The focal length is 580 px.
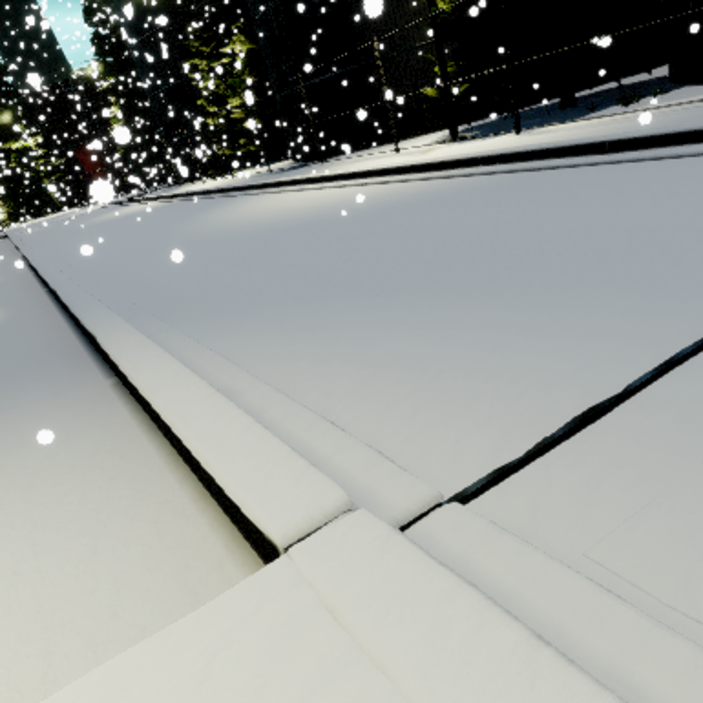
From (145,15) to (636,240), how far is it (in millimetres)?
43400

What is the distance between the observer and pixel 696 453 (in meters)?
2.33

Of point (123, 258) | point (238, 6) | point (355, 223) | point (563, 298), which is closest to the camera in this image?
point (563, 298)

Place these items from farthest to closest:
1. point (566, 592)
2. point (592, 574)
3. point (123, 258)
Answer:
point (123, 258), point (592, 574), point (566, 592)

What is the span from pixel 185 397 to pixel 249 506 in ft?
4.72

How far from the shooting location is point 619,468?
2.37 meters

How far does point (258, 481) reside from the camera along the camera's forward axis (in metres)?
2.46

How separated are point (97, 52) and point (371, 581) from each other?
56.4 metres

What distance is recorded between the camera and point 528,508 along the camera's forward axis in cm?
228

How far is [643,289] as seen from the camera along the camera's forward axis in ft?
13.4

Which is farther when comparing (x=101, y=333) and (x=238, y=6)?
(x=238, y=6)

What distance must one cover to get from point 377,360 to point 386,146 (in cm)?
2069

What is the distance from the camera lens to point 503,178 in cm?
1006

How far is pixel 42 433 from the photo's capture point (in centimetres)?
388

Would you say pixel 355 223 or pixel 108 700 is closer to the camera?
pixel 108 700

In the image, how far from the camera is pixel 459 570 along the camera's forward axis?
1968 millimetres

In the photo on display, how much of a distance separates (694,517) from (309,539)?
1372 mm

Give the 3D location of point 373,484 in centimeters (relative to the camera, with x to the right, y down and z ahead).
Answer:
(10, 61, 257)

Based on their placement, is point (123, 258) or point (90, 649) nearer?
point (90, 649)

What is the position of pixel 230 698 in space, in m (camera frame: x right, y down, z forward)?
(-0.33, 0.94, 1.50)

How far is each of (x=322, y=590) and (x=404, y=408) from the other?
1.68 m

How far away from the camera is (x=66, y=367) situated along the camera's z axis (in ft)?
23.0

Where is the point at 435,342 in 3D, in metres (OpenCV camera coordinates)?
(0.60, -0.05, 4.13)
